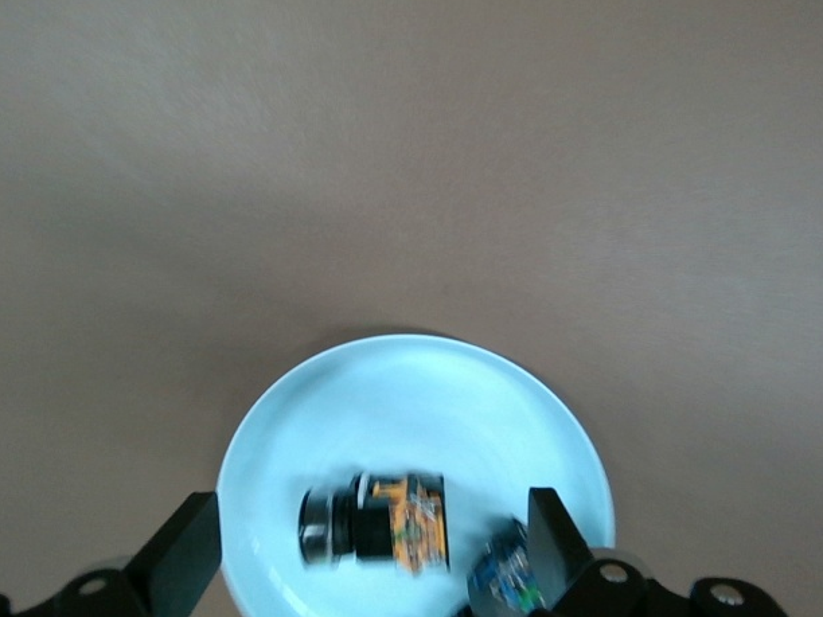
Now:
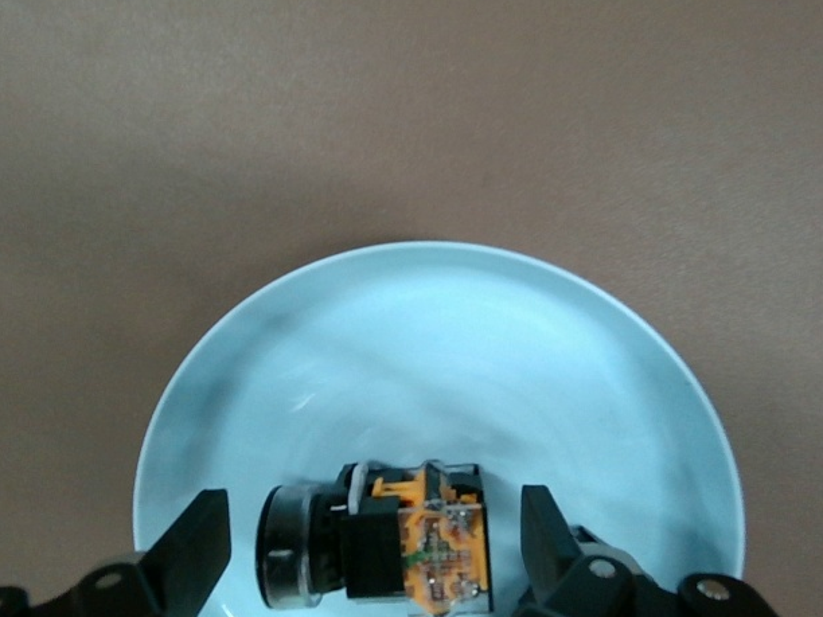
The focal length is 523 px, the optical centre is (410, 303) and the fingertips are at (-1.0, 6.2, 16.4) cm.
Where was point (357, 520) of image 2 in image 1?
[363, 512]
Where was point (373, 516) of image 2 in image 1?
[373, 508]
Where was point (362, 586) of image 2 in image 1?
[366, 551]
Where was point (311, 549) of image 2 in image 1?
[333, 529]
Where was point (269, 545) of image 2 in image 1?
[307, 525]
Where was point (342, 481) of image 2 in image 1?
[353, 486]
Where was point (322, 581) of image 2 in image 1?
[340, 548]
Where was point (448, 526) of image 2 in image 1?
[421, 515]
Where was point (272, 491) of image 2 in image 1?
[307, 491]
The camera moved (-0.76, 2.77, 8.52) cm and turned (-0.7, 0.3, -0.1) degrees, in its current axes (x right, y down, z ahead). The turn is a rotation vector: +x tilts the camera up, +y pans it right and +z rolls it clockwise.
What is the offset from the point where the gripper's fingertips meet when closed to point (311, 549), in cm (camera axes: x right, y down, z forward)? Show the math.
Match in image 1: (333, 529)
Lens distortion: small
Corrected for the turn = (333, 529) rotated by (0.7, -0.3, 0.1) degrees = (330, 521)
Parallax in y = 521 - 549 = -28 px
Pixels from centre = 521 - 303 = 218 px
Depth = (focal length * move down - pixels from centre * move ahead) / parallax = (523 * 2.77 - 218 * 8.52) / (-28) = (1448.71 - 1857.36) / (-28) = -408.65 / (-28) = 14.6 cm
Right of the camera = (x - centre x) * depth / focal length = (311 - 410) * 14.6 / 523 = -2.8 cm
Down from the camera = (y - centre y) * depth / focal length = (549 - 303) * 14.6 / 523 = 6.9 cm
Offset = (right, down, depth) - fingertips = (-2.8, 6.9, 14.6) - (-1.0, 6.2, 16.4) = (-1.8, 0.7, -1.8) cm
Between the fingers? yes
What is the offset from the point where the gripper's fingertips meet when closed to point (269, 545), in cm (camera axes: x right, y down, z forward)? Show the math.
Match in image 1: (307, 525)
Lens distortion: small
Corrected for the turn = (307, 525) rotated by (0.7, -0.3, 0.1) degrees = (304, 518)
Parallax in x = 304 - 269 = 35 px
Pixels from centre = 304 - 410 = -106 px
Depth = (focal length * move right - pixels from centre * move ahead) / parallax = (523 * (-0.76) - (-106) * 8.52) / 35 = (-397.48 - (-903.12)) / 35 = 505.64 / 35 = 14.4 cm
Right of the camera = (x - centre x) * depth / focal length = (269 - 410) * 14.4 / 523 = -3.9 cm
Down from the camera = (y - centre y) * depth / focal length = (545 - 303) * 14.4 / 523 = 6.7 cm
Offset = (right, down, depth) - fingertips = (-3.9, 6.7, 14.4) - (-1.0, 6.2, 16.4) = (-2.9, 0.5, -2.0) cm
Between the fingers? maybe
